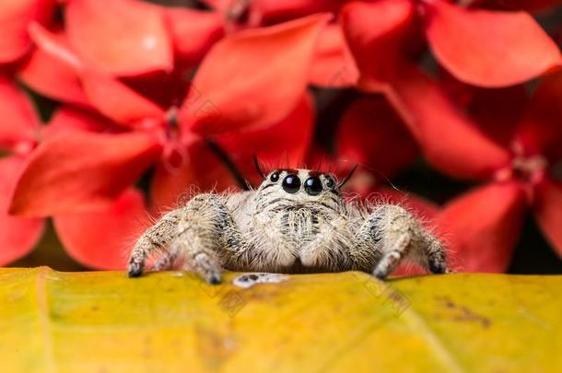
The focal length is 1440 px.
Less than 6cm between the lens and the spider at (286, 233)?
No.

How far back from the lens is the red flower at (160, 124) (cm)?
The red flower at (160, 124) is at a depth of 10.3cm.

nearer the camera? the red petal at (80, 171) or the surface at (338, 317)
Of the red petal at (80, 171) and the surface at (338, 317), the camera is closer to the surface at (338, 317).

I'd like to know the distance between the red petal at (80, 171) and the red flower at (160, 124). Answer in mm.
The segment joining the red petal at (80, 171) and the red flower at (160, 124) has a length of 7mm.

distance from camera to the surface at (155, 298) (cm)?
From the viewpoint of this photo, the surface at (155, 298) is 7.5cm away.

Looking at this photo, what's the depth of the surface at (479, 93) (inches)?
Along the camera's viewing axis, the surface at (479, 93) is 4.4in out.

